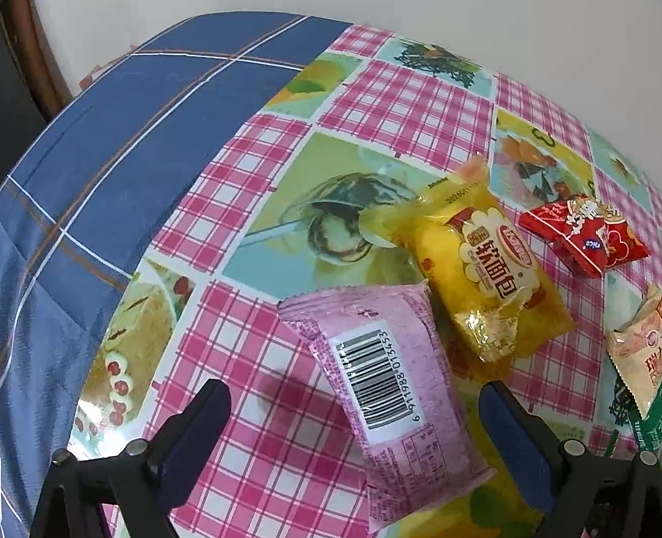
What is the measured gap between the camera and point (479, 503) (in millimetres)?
109

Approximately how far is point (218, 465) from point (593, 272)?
8.73 inches

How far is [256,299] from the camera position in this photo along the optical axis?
14.9 centimetres

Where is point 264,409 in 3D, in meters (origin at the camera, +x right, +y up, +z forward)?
(-0.031, -0.063, 0.128)

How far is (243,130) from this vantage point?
0.200 m

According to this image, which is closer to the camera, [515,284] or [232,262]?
[515,284]

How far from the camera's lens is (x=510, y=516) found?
104mm

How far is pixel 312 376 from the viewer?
0.443ft

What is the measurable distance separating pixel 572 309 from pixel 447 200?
5.05 inches

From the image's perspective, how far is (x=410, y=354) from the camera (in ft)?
0.331

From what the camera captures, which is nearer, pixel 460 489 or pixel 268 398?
pixel 460 489

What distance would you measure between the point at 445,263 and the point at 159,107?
0.874 feet

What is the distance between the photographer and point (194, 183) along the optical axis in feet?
0.587

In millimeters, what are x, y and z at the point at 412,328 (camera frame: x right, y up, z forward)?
(29, -21, 105)

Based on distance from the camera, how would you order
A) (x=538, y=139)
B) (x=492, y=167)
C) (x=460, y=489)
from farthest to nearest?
(x=538, y=139), (x=492, y=167), (x=460, y=489)

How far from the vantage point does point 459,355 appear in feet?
0.464

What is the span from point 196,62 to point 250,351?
0.306 metres

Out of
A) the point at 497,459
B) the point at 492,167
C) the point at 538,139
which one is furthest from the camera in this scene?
the point at 538,139

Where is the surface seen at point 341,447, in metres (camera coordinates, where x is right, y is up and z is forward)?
(0.004, -0.080, 0.122)

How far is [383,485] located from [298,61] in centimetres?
32.5

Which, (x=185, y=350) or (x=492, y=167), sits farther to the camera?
(x=492, y=167)

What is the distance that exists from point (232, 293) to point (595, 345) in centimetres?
23.3

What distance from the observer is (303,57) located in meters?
0.252
